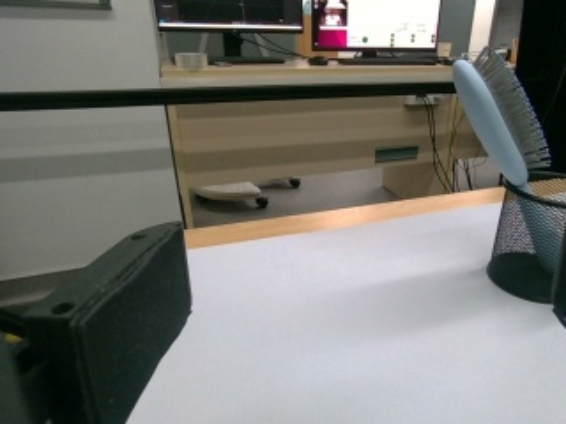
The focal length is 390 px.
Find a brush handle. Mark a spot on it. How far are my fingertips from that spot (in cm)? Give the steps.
Where the fingertips would meet: at (362, 237), depth ~ 11.4 cm
Brush handle: at (473, 92), depth ~ 28.7 cm
Forward = object depth - fingertip depth = 28.7 - 11.4 = 17.3 cm
Right of the fingertips ~ 9.8 cm
Down from the fingertips ~ -9.7 cm
Straight-line distance = sqrt(forward**2 + right**2 + down**2) = sqrt(17.3**2 + 9.8**2 + (-9.7)**2) = 22.1 cm
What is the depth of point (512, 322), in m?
0.320
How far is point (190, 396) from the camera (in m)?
0.248
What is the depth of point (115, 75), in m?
1.181
